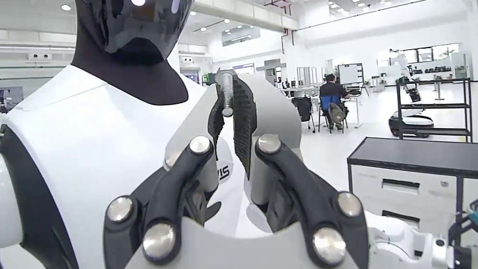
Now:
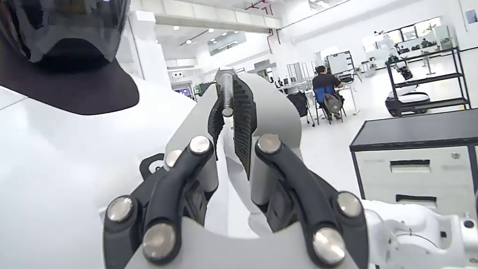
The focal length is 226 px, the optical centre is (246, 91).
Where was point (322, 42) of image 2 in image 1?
[336, 50]
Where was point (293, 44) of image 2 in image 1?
[306, 47]
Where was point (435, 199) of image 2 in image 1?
[418, 220]
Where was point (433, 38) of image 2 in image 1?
[449, 63]
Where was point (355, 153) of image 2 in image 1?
[351, 166]
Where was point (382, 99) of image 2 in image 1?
[386, 117]
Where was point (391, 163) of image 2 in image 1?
[383, 181]
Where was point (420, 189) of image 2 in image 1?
[406, 209]
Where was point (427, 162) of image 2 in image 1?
[417, 185]
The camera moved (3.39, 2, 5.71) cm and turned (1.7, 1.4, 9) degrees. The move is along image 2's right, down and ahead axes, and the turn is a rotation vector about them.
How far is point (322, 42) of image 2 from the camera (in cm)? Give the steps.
Match in image 1: (336, 50)
Lens distortion: small
With the camera's turn undone = (336, 50) rotated by (-1.7, -1.4, -9) degrees = (322, 44)
Shift in y = 44 - 42 = 2 px, too small to triangulate
Depth by eye ~ 662.3 cm
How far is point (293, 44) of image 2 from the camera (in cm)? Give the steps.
Match in image 1: (306, 47)
Lens distortion: small
With the camera's turn undone = (306, 47) rotated by (-1.7, -1.4, -9) degrees = (293, 46)
Shift in y = 46 - 44 = 2 px, too small to triangulate
Depth by eye ~ 703.6 cm
